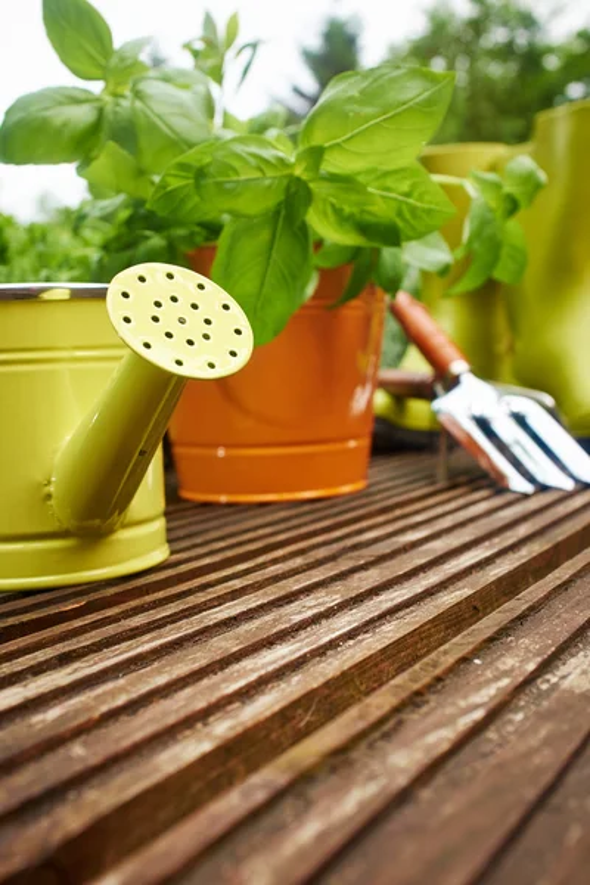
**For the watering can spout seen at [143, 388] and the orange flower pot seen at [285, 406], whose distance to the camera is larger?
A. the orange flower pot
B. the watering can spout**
A

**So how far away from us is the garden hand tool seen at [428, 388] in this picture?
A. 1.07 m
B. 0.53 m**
A

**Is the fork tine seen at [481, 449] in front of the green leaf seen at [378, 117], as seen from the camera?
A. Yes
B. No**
B

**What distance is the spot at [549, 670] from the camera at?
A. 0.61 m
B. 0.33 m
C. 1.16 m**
A

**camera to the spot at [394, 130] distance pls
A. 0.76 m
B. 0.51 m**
A

